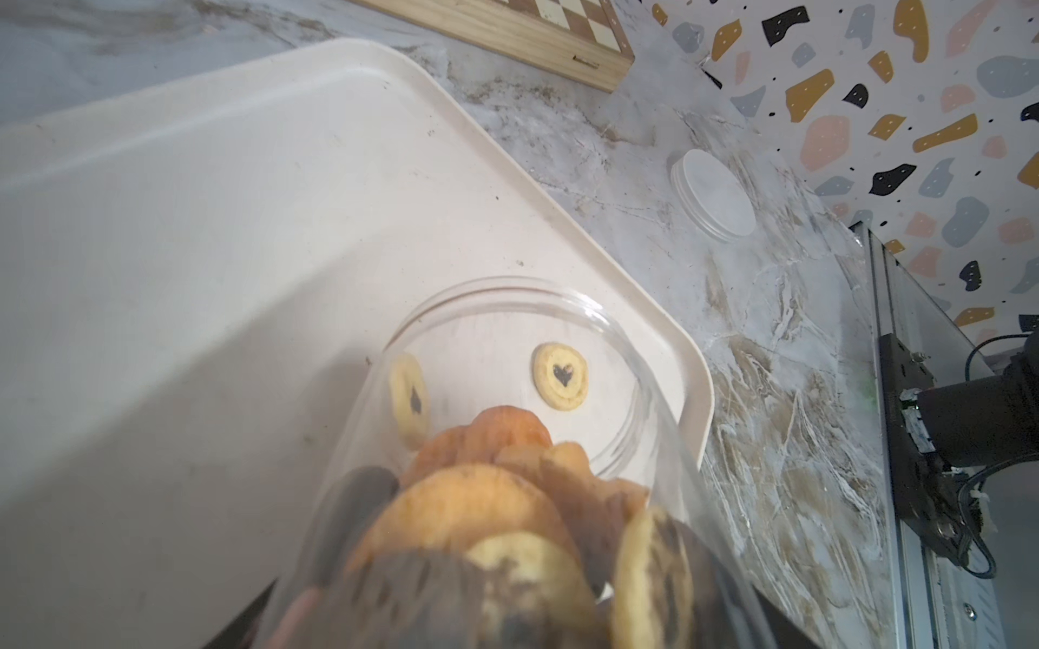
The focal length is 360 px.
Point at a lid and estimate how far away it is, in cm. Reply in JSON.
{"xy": [712, 194], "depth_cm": 32.1}
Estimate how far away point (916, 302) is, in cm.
47.6
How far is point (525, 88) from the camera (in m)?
0.26
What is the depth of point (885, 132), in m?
0.45
